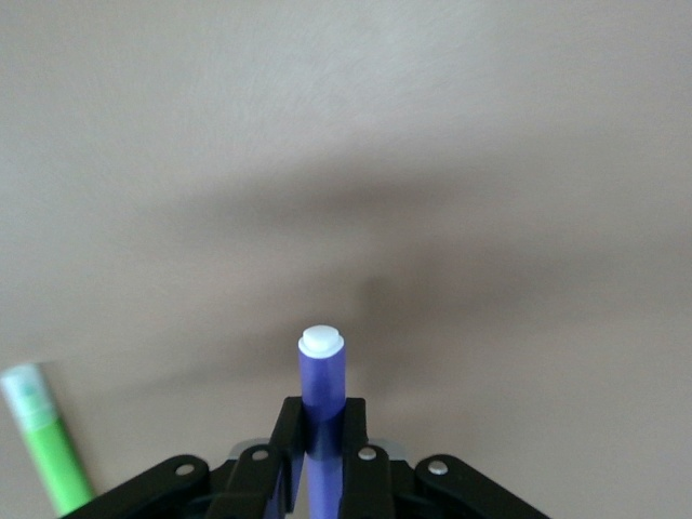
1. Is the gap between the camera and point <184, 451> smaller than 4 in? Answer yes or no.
no
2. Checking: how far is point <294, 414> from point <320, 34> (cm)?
approx. 14.6 cm
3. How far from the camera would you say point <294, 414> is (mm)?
approx. 146 mm
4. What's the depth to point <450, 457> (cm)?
approx. 11.2 cm
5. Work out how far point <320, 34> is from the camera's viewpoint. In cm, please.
approx. 16.7 cm
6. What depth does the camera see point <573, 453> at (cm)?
approx. 23.0 cm
